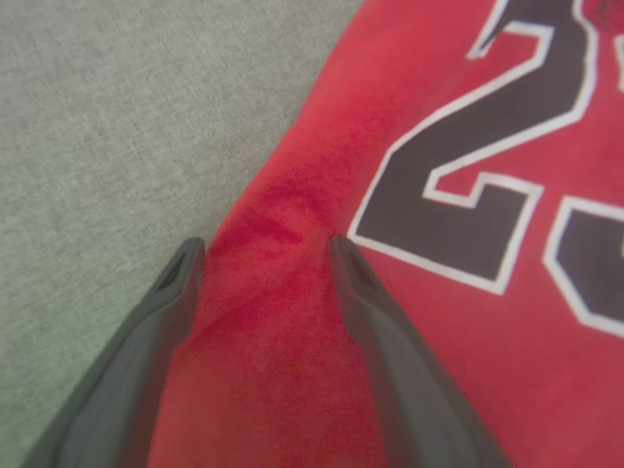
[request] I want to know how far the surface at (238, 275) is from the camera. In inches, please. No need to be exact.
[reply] approximately 4 in
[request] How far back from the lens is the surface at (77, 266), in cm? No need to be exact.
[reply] approximately 10 cm
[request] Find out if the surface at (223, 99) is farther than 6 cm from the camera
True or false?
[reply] true
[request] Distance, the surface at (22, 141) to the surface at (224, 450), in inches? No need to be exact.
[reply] approximately 5 in
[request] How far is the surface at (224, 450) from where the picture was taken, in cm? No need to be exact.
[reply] approximately 9 cm
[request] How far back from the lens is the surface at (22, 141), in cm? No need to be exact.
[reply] approximately 10 cm
